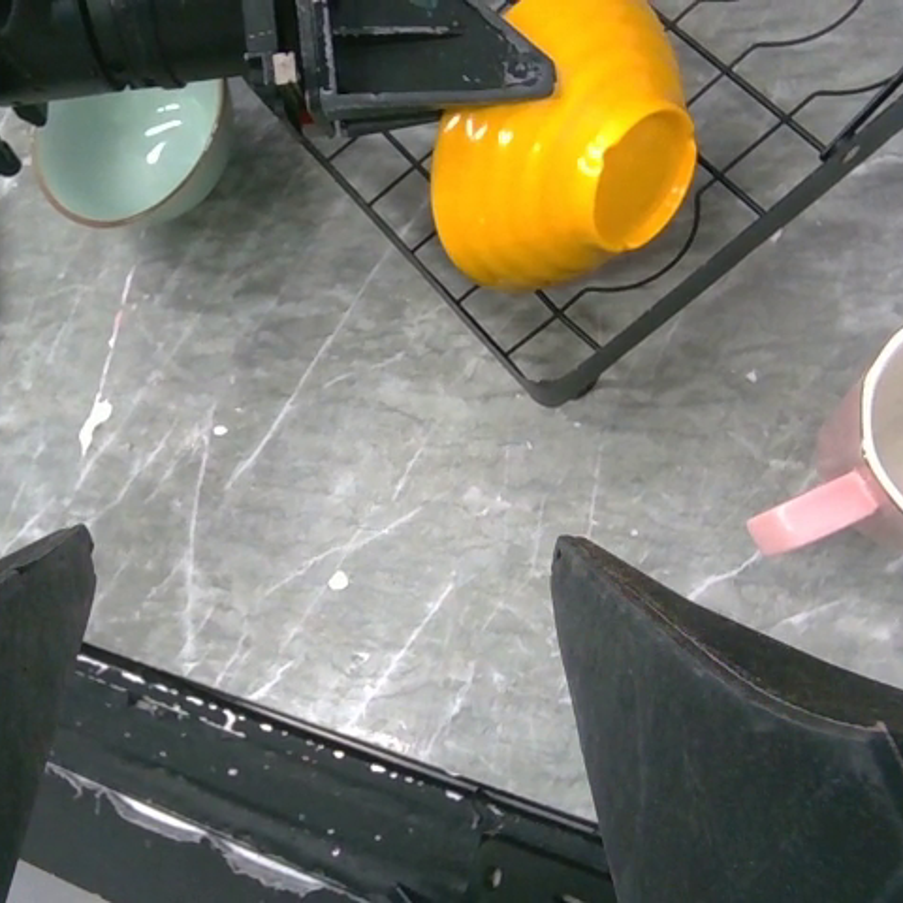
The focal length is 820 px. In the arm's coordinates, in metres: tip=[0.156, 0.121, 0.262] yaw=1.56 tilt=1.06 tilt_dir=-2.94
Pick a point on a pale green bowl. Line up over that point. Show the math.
Pale green bowl: pixel (130, 145)
Spot straight below the gripper: (524, 563)
Offset right in the image ~ -0.209 m
Offset up in the image ~ 0.233 m
Image right, in the arm's axes = (cos(yaw), sin(yaw)) = (cos(1.56), sin(1.56)) = (0.011, 1.000)
Image up, in the arm's axes = (-sin(yaw), cos(yaw)) = (-1.000, 0.011)
Move = offset right * image right + offset up * image up = -0.209 * (0.011, 1.000) + 0.233 * (-1.000, 0.011) = (-0.235, -0.206) m
New position = tip + move = (0.156, 0.121) + (-0.235, -0.206) = (-0.079, -0.085) m
Length of the move = sqrt((-0.235)**2 + (-0.206)**2) = 0.313 m
Lined up before moving (within 0.02 m)? 0.313 >= 0.02, so no
